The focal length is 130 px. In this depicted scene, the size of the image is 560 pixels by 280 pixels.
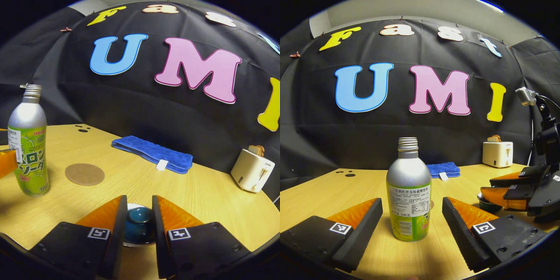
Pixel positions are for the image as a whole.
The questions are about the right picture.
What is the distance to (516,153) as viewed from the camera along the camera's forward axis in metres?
0.704

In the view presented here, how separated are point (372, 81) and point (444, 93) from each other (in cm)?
36.0

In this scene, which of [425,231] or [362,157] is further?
[362,157]

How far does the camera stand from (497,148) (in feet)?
1.926

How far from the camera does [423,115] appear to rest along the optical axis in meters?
0.585

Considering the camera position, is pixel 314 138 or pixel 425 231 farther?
pixel 314 138

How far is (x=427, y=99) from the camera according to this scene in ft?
1.851

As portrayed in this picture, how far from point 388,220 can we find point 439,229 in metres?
0.112

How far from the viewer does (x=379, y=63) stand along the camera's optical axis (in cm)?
49.8

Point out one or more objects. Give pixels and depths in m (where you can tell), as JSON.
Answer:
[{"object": "black stand", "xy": [545, 115]}, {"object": "wooden table", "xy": [326, 190], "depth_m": 0.313}, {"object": "dark teacup", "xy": [488, 204], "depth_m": 0.195}, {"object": "silver bottle", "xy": [409, 190], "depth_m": 0.135}]

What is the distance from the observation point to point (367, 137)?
559 millimetres

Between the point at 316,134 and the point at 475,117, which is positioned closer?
the point at 316,134

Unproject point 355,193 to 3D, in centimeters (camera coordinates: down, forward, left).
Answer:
(19.7, 32.6, 20.4)

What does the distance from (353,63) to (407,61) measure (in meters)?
0.292

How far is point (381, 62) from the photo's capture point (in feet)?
1.641

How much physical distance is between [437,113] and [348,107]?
437 millimetres

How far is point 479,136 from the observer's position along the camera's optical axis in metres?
0.683

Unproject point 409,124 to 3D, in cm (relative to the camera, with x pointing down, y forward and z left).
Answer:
(-8.7, 58.2, 4.8)
